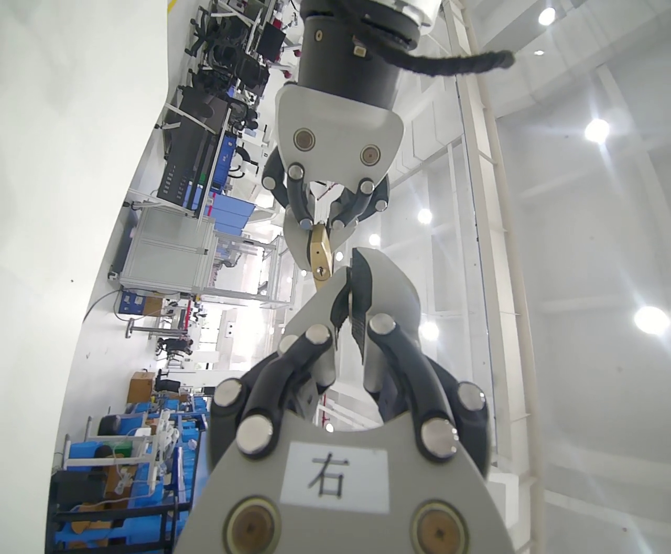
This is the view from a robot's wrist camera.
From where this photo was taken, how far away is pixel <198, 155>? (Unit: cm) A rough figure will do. Looks like 260 cm.
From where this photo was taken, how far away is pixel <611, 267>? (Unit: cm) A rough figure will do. Looks like 224 cm.
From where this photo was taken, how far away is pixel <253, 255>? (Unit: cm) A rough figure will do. Looks like 317 cm.
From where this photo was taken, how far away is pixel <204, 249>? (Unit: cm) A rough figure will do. Looks like 261 cm.
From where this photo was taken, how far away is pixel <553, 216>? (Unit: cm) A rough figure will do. Looks like 269 cm.
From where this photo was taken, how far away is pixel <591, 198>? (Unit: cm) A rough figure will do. Looks like 239 cm.
